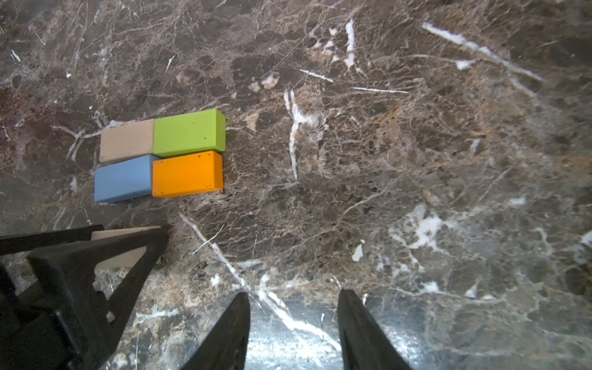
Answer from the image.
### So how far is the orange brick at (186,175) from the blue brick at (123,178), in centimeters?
Roughly 6.3 cm.

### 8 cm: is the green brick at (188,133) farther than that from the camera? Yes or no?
Yes

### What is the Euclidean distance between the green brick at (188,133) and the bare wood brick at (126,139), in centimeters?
~6.4 cm

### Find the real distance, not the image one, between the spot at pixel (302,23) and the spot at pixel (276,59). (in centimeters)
Around 3.6 cm.

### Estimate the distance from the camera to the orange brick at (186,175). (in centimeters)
The camera is 16.8 cm from the orange brick at (186,175).

